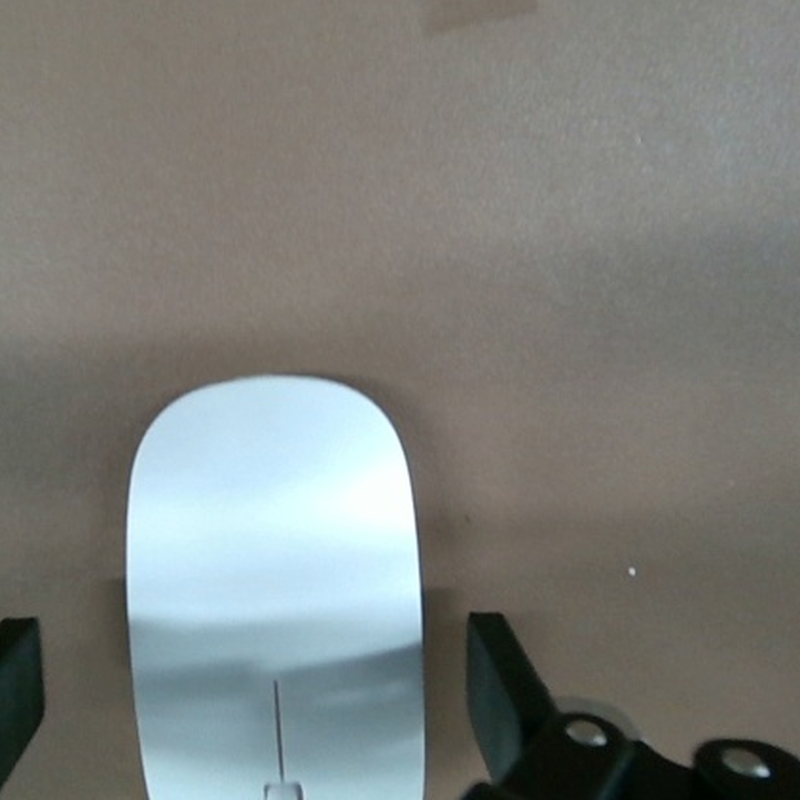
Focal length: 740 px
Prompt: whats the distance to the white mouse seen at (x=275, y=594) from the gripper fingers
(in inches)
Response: 0.7 in

